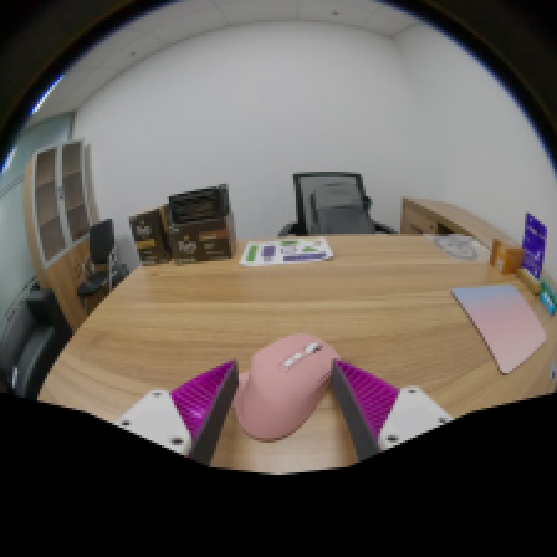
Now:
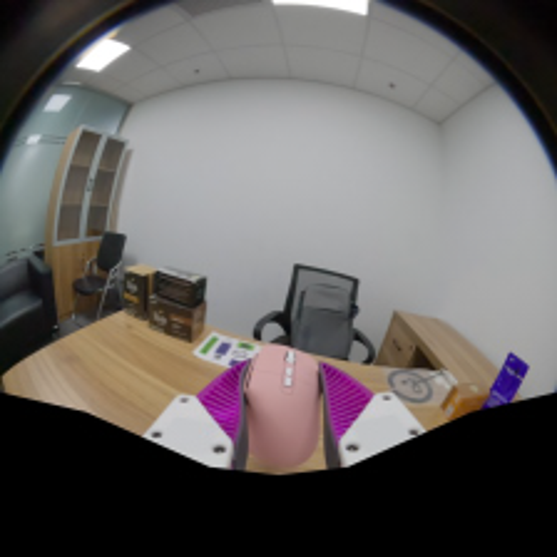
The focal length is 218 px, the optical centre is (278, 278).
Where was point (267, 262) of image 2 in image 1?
[262, 184]
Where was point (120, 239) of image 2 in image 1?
[107, 225]
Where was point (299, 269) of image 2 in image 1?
[299, 178]
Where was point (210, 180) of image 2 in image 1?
[178, 130]
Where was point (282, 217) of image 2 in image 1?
[263, 138]
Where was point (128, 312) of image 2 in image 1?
[146, 263]
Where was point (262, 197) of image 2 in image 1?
[237, 126]
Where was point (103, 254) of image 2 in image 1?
[95, 249]
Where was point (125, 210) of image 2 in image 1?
[102, 197]
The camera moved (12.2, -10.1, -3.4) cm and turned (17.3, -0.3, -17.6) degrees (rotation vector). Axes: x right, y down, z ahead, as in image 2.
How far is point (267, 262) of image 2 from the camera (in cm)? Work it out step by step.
In image 1: (262, 184)
Lens distortion: too large to triangulate
Estimated depth ≈ 173.9 cm
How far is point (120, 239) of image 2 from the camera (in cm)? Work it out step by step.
In image 1: (107, 225)
Lens distortion: too large to triangulate
Estimated depth ≈ 167.4 cm
